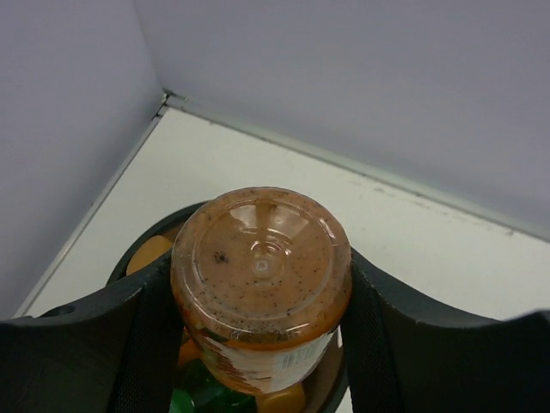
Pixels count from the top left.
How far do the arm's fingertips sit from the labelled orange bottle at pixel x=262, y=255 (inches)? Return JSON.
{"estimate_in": 1.2}
